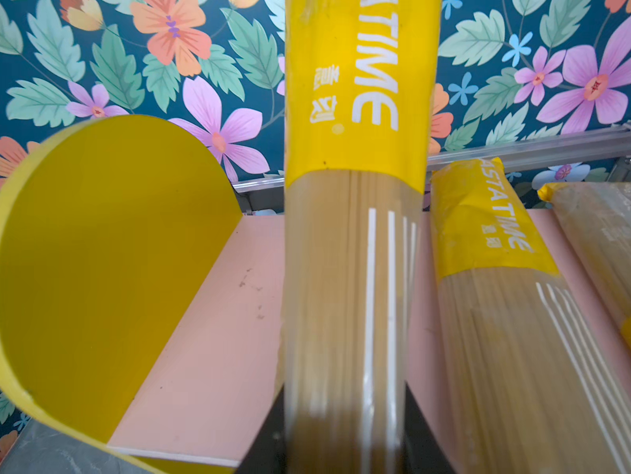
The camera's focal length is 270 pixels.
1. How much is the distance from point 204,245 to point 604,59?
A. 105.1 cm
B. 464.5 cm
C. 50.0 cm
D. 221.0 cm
C. 50.0 cm
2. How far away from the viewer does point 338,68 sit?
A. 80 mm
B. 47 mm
A. 80 mm
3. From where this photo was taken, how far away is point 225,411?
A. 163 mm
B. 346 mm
A. 163 mm
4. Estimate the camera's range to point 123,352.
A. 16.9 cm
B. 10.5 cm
A. 16.9 cm
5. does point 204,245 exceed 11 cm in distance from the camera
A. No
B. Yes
B. Yes
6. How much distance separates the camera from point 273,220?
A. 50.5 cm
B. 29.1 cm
B. 29.1 cm
